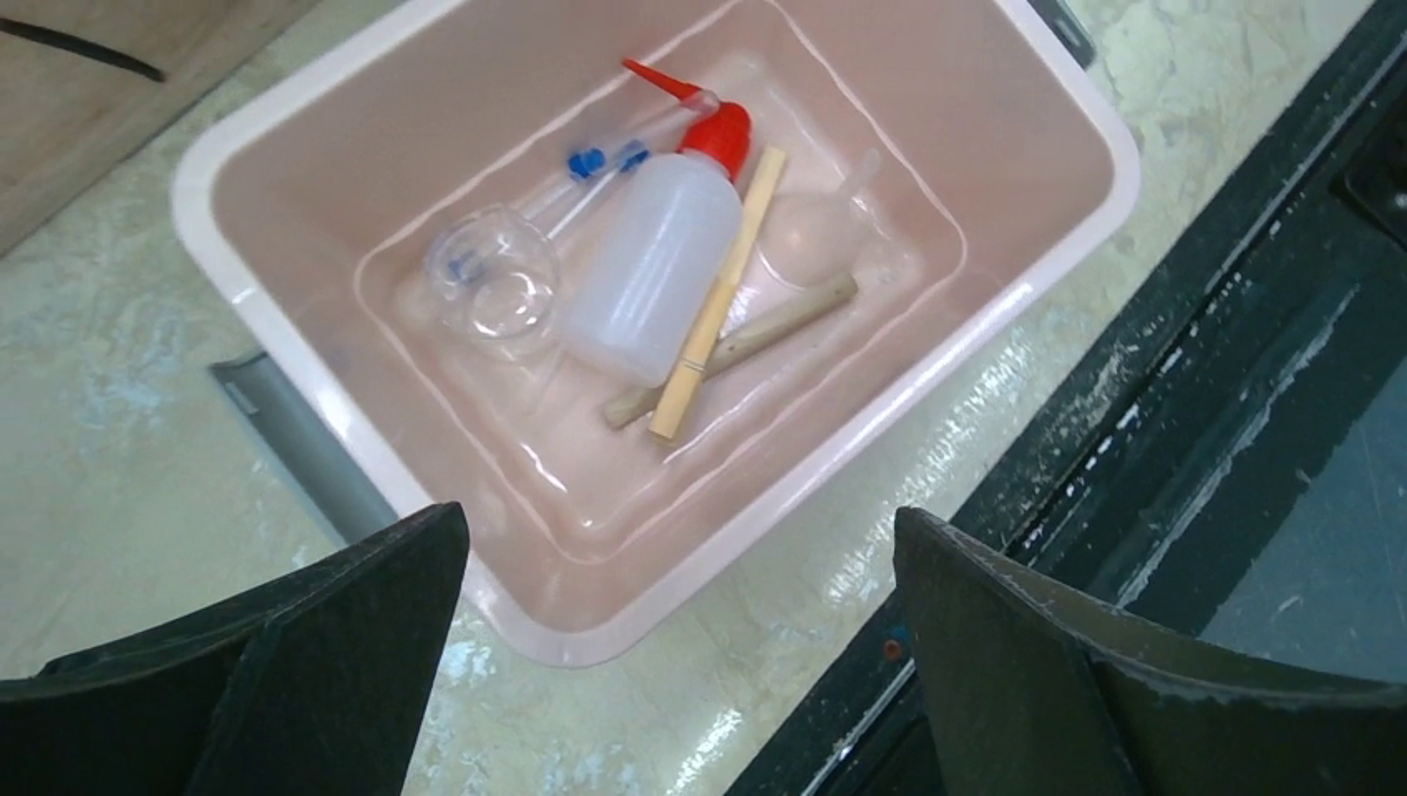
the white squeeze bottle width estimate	5.4 centimeters
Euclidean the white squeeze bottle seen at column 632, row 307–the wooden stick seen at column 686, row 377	4.4 centimeters
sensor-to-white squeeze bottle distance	33.1 centimeters
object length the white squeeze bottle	15.0 centimeters
